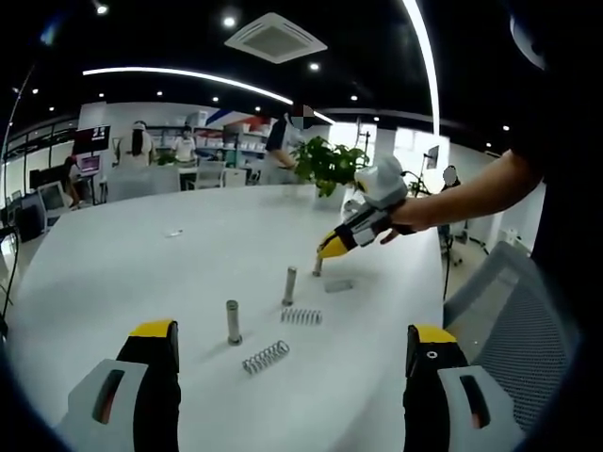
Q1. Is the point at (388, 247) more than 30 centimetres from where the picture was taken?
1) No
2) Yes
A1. 2

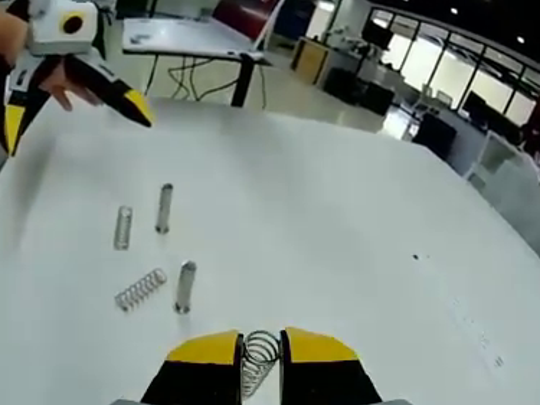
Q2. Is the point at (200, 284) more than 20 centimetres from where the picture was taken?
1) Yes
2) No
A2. 1

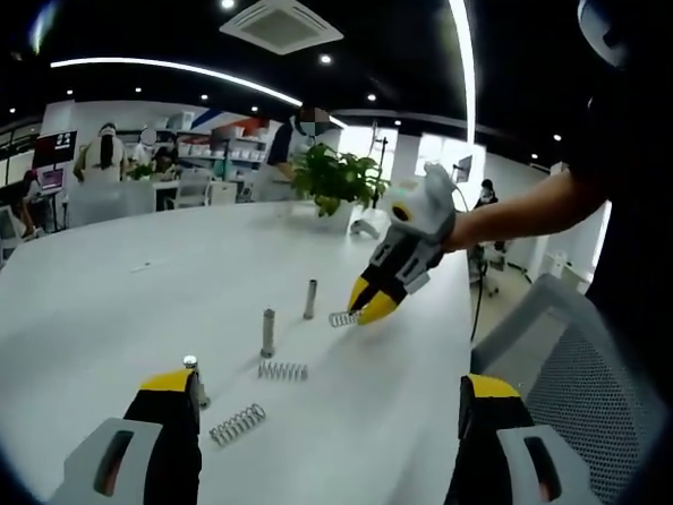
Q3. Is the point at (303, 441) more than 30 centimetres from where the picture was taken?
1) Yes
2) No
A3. 2

